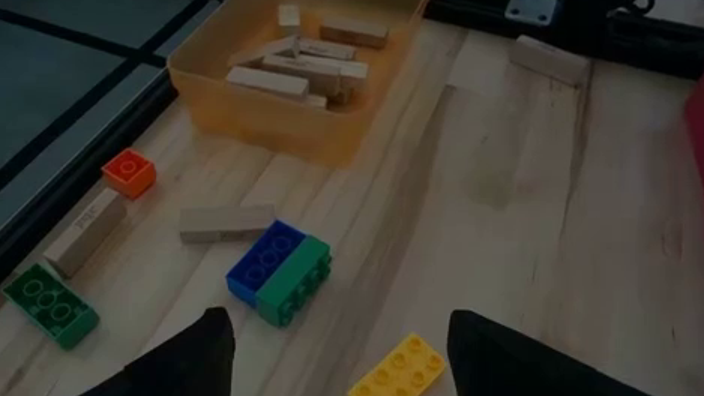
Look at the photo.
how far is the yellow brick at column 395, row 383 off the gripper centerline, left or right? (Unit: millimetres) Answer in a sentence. The arm's lateral step to align the jaws with the yellow brick at column 395, row 383 is 48 millimetres to the right.
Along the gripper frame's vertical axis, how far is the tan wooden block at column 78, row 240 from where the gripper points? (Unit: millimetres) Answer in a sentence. The TCP, moving up or down in the gripper's own frame to center on the tan wooden block at column 78, row 240, needs to go 62 millimetres down.
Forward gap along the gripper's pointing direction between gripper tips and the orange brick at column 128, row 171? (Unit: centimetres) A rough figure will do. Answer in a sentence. The fingertips would come level with the orange brick at column 128, row 171 after a forward move of 31 centimetres.
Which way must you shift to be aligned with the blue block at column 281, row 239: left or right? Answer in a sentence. The blue block at column 281, row 239 is positioned to the gripper's left.
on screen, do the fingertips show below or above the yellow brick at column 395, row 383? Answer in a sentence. The fingertips appear above the yellow brick at column 395, row 383 in the shot.
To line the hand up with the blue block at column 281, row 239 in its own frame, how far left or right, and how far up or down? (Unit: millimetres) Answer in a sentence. In the gripper frame, pointing the fingers straight at the blue block at column 281, row 239 calls for a shift of 28 millimetres to the left and 61 millimetres down.
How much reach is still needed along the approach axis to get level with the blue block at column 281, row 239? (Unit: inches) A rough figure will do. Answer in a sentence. The gripper's remaining advance to be level with the blue block at column 281, row 239 is 10 inches.
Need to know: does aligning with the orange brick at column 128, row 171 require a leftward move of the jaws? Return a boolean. true
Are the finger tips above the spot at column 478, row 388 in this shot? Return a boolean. True.
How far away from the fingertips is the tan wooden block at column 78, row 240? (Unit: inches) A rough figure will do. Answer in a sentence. From the fingertips, the distance to the tan wooden block at column 78, row 240 comes to 12 inches.
